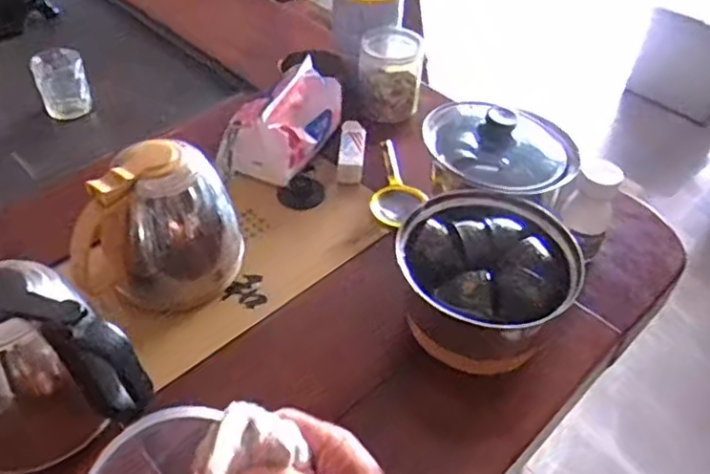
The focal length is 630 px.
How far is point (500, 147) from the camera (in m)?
0.644
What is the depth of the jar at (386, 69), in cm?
86.3
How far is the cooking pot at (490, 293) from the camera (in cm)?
59.6
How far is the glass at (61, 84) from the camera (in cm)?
85.9
